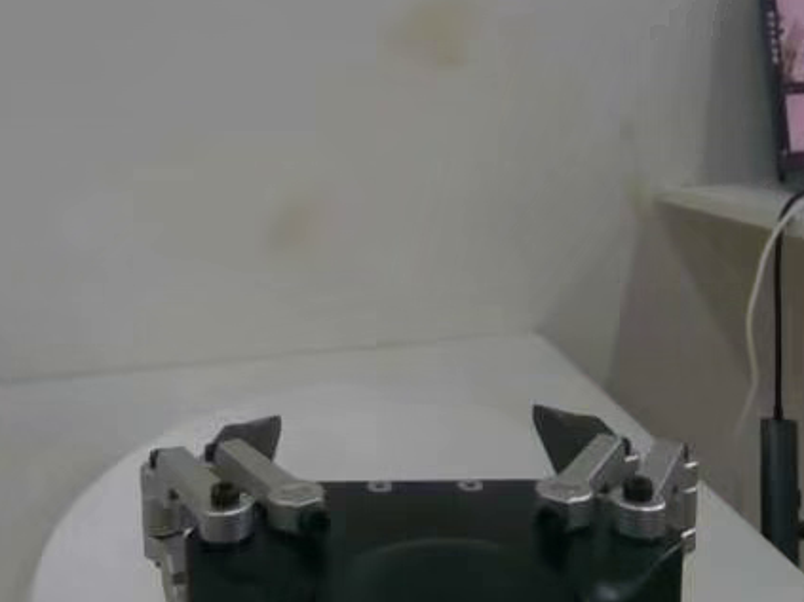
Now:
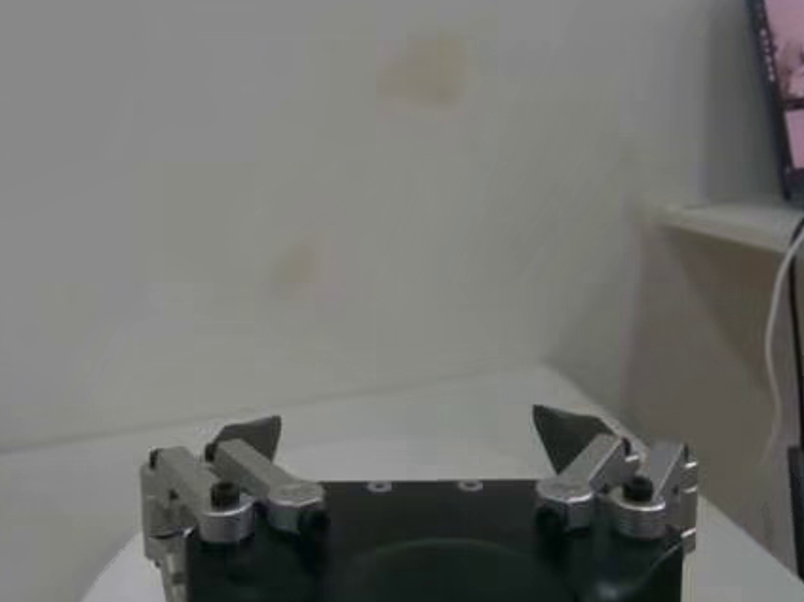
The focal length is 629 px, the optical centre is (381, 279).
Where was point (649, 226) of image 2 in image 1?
[644, 203]
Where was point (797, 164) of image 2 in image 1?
[793, 147]
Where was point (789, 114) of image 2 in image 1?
[789, 98]
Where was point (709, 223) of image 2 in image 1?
[703, 200]
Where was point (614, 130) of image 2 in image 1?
[616, 104]
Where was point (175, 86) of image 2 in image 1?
[183, 32]
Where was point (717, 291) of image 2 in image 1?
[707, 272]
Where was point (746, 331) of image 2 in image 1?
[733, 313]
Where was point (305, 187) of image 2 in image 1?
[306, 141]
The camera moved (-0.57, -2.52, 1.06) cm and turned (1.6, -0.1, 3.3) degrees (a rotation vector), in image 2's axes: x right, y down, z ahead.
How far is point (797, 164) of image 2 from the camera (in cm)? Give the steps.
Match in image 1: (793, 147)
Lens distortion: small
With the camera's turn undone = (793, 147) rotated by (-1.6, 0.1, -3.3) degrees = (784, 142)
Parallax in y = 142 - 164 = -22 px
Pixels from centre = 142 - 279 = -137 px
Depth = (focal length * move down - pixels from centre * move ahead) / parallax = (629 * (-2.52) - (-137) * 1.06) / (-22) = (-1585.08 - (-145.22)) / (-22) = -1439.86 / (-22) = 65.4 cm
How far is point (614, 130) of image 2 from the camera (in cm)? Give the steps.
Match in image 1: (616, 104)
Lens distortion: small
With the camera's turn undone = (616, 104) rotated by (-1.6, 0.1, -3.3) degrees = (606, 110)
Parallax in y = 110 - 130 = -20 px
Pixels from centre = 110 - 279 = -169 px
Depth = (focal length * move down - pixels from centre * move ahead) / parallax = (629 * (-2.52) - (-169) * 1.06) / (-20) = (-1585.08 - (-179.14)) / (-20) = -1405.94 / (-20) = 70.3 cm
